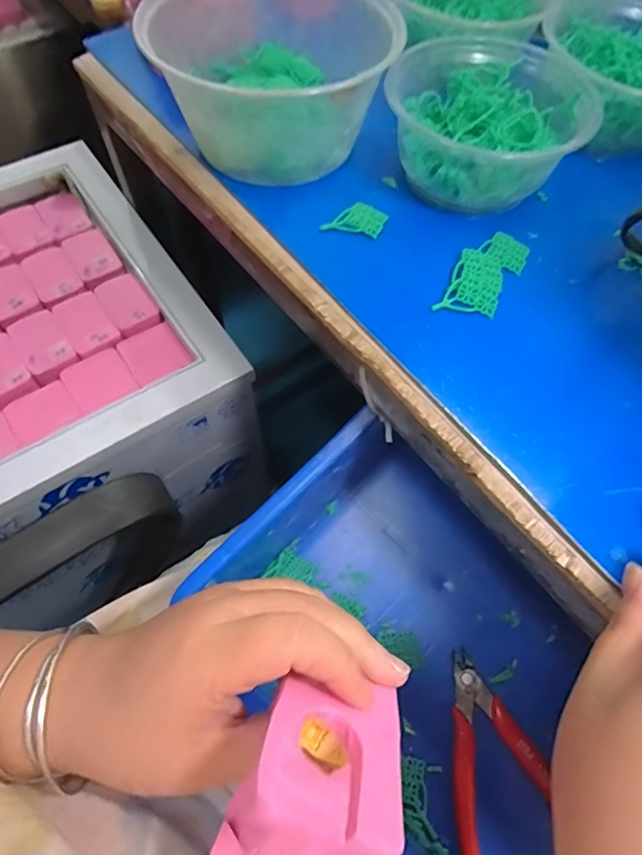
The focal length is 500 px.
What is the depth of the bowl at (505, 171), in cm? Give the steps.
Opposite edges: (387, 103), (602, 103)
True size ≈ 14.8 cm
Apparent size = 602 − 387 = 215 px
Distance = focal length × true size ÷ apparent size = 500 × 14.8 ÷ 215 = 34.4 cm
